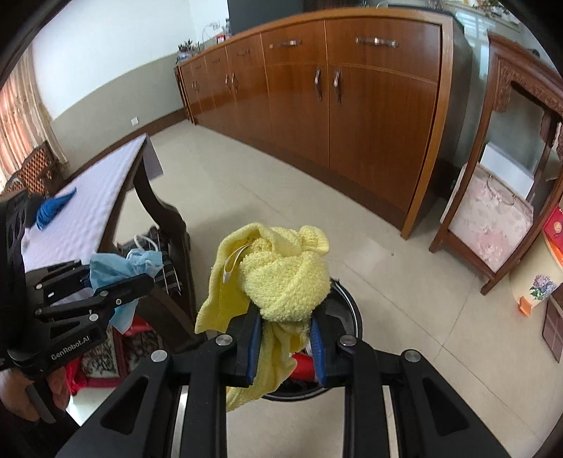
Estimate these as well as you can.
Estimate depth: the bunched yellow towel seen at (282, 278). Around 9.2 cm.
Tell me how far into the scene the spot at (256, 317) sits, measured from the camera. I'd estimate 9.0 cm.
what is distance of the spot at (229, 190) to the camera 103.0 cm, roughly.
